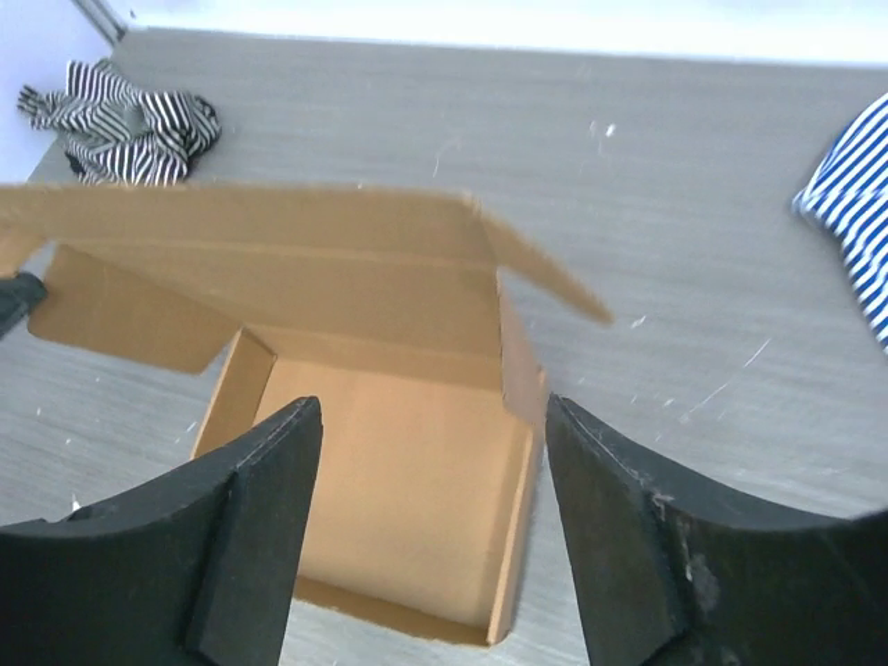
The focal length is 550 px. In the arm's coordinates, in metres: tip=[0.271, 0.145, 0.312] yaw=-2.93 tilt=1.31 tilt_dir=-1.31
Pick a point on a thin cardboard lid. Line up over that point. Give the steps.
Thin cardboard lid: pixel (386, 267)
Going straight down, the gripper lands at: (505, 524)
Offset right in the picture ≈ -0.035 m
Offset up in the picture ≈ 0.093 m
Picture right, in the arm's axes = (cos(yaw), sin(yaw)) = (cos(-2.93), sin(-2.93)) = (-0.978, -0.210)
Picture up, in the arm's axes = (-sin(yaw), cos(yaw)) = (0.210, -0.978)
Move = offset right × picture right + offset up × picture up = -0.035 × (-0.978, -0.210) + 0.093 × (0.210, -0.978) = (0.054, -0.084) m
New position = tip + move = (0.271, 0.145) + (0.054, -0.084) = (0.325, 0.061) m
Distance to move = √(0.054² + (-0.084)²) = 0.100 m
Lined up before moving (within 0.02 m)? 0.100 ≥ 0.02, so no
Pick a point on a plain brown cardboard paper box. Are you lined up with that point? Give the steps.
Plain brown cardboard paper box: pixel (358, 299)
Going straight down, the gripper lands at: (505, 524)
Offset right in the picture ≈ -0.068 m
Offset up in the picture ≈ 0.109 m
Picture right, in the arm's axes = (cos(yaw), sin(yaw)) = (cos(-2.93), sin(-2.93)) = (-0.978, -0.210)
Picture up, in the arm's axes = (-sin(yaw), cos(yaw)) = (0.210, -0.978)
Move = offset right × picture right + offset up × picture up = -0.068 × (-0.978, -0.210) + 0.109 × (0.210, -0.978) = (0.089, -0.092) m
New position = tip + move = (0.271, 0.145) + (0.089, -0.092) = (0.360, 0.053) m
Distance to move = √(0.089² + (-0.092)²) = 0.128 m
Lined up (within 0.02 m)? 0.128 ≥ 0.02, so no
